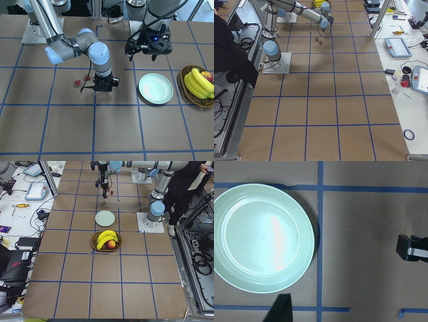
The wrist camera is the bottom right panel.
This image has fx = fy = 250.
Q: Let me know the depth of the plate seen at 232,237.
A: 17.5 inches
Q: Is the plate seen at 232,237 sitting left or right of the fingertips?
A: Left
